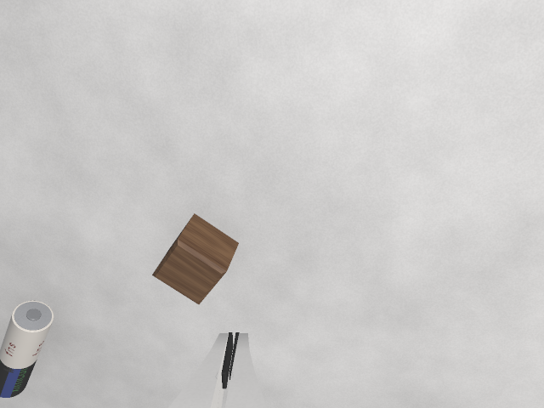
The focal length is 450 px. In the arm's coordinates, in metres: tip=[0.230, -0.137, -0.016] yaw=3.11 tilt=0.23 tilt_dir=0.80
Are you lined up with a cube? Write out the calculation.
Cube: pixel (196, 259)
Where the gripper would land: (271, 226)
Error right in the image ≈ -0.028 m
Error up in the image ≈ -0.004 m
Image right, in the arm's axes = (cos(yaw), sin(yaw)) = (cos(3.11), sin(3.11)) = (-1.000, 0.032)
Image up, in the arm's axes = (-sin(yaw), cos(yaw)) = (-0.032, -1.000)
Move = error right × image right + error up × image up = -0.028 × (-1.000, 0.032) + (-0.004) × (-0.032, -1.000) = (0.028, 0.003) m
Goal = tip + move = (0.230, -0.137) + (0.028, 0.003) = (0.258, -0.134) m
Length of the move = √(0.028² + 0.003²) = 0.028 m
Lined up (within 0.02 m)? 0.028 ≥ 0.02, so no
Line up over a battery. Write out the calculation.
Battery: pixel (23, 345)
Where the gripper would land: (271, 226)
Error right in the image ≈ -0.137 m
Error up in the image ≈ -0.077 m
Image right, in the arm's axes = (cos(yaw), sin(yaw)) = (cos(3.11), sin(3.11)) = (-1.000, 0.032)
Image up, in the arm's axes = (-sin(yaw), cos(yaw)) = (-0.032, -1.000)
Move = error right × image right + error up × image up = -0.137 × (-1.000, 0.032) + (-0.077) × (-0.032, -1.000) = (0.139, 0.073) m
Goal = tip + move = (0.230, -0.137) + (0.139, 0.073) = (0.369, -0.064) m
Length of the move = √(0.139² + 0.073²) = 0.157 m
Lined up before the move (within 0.02 m)? 0.157 ≥ 0.02, so no
